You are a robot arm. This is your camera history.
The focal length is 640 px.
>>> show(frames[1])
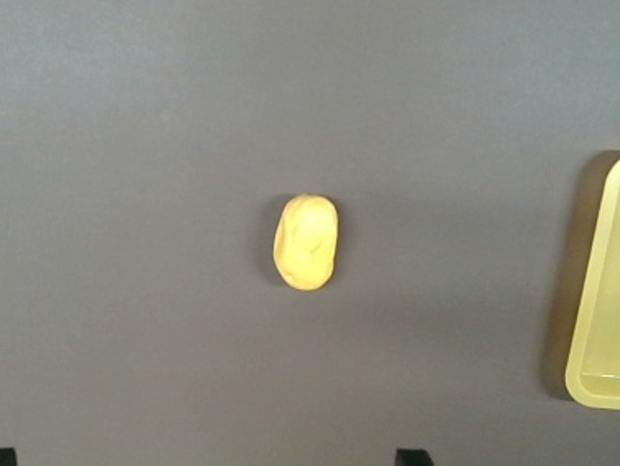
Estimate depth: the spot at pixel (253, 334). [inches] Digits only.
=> 25.0
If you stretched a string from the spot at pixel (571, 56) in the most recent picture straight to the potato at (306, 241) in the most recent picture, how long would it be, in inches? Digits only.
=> 11.8
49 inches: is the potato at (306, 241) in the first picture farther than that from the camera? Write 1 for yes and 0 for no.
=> 0
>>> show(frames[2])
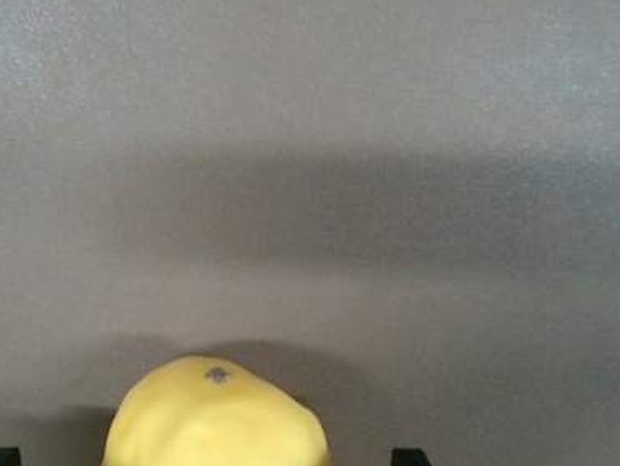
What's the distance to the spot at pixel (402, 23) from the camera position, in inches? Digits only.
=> 6.1
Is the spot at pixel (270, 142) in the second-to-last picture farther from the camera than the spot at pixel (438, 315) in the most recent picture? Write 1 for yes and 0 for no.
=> 1
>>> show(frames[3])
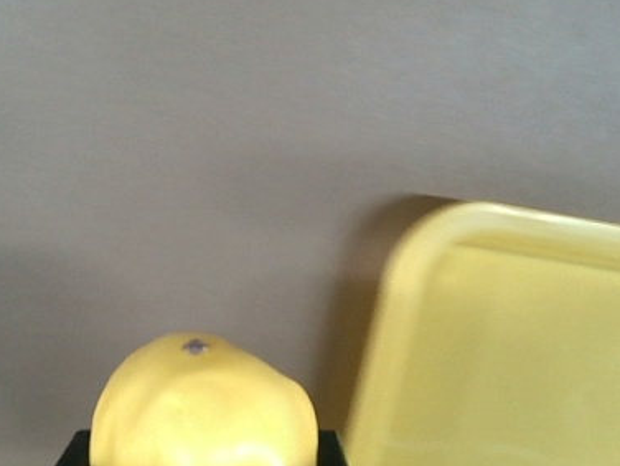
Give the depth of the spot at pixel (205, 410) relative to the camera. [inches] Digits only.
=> 5.3
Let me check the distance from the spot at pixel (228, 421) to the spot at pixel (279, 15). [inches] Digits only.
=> 6.4
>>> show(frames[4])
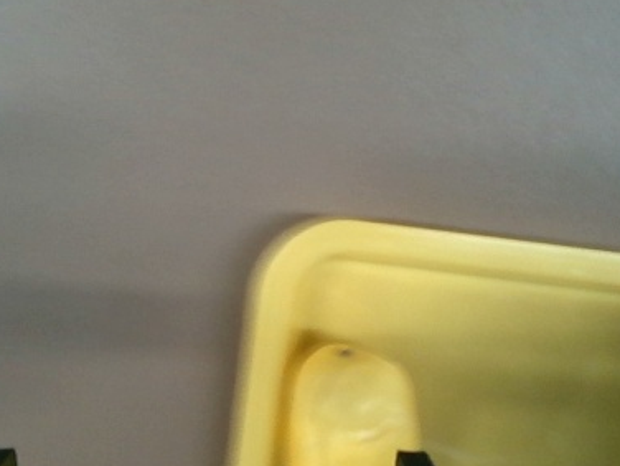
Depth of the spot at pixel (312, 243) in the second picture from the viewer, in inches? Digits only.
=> 6.3
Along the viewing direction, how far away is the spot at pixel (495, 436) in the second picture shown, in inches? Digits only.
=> 6.6
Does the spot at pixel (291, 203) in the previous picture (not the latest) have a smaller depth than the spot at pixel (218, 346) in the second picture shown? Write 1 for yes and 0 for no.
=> 0
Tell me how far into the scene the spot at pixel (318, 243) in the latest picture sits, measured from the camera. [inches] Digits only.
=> 10.7
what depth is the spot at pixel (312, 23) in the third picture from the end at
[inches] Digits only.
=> 6.0
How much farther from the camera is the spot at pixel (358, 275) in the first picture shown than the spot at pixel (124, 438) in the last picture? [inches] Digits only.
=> 13.2
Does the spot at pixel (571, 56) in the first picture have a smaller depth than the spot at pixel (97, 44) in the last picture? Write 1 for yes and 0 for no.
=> 0
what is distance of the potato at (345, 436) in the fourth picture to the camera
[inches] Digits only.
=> 10.1
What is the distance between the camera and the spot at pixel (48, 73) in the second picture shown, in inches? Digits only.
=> 5.8
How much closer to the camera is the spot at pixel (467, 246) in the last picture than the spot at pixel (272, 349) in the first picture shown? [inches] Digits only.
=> 14.3
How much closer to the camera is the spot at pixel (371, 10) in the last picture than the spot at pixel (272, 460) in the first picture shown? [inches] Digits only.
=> 15.5
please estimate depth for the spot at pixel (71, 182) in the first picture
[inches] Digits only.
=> 23.3
